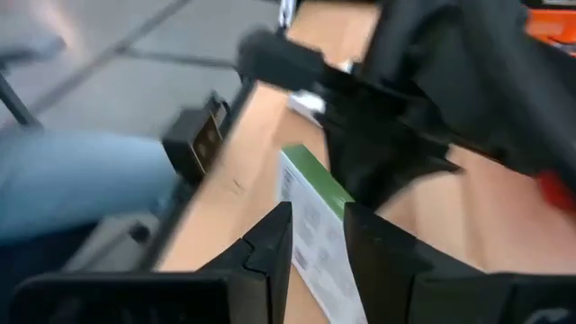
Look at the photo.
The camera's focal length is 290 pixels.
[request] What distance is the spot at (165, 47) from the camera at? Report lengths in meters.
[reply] 2.194 meters.
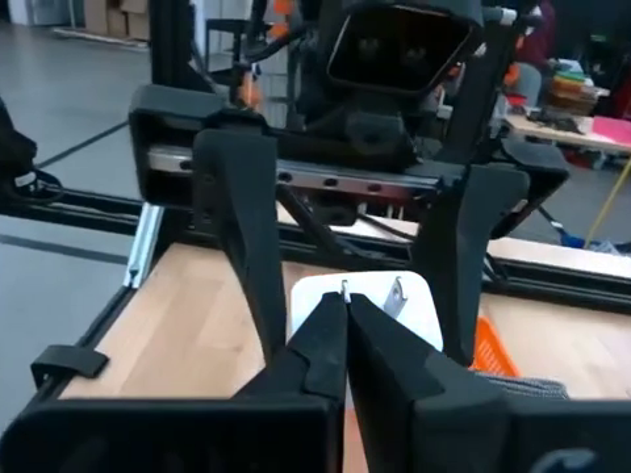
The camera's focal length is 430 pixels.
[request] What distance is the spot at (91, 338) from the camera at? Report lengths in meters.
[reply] 0.403 meters.
